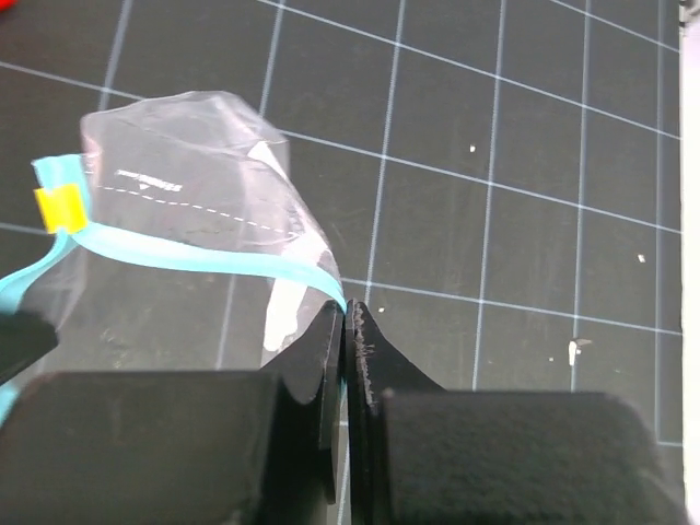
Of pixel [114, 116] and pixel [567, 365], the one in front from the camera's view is pixel [114, 116].
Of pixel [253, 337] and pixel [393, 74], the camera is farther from pixel [393, 74].
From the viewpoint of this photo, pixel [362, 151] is 35.5 cm away.
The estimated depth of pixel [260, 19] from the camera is 34.2 cm.
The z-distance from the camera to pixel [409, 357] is 34.5 cm.
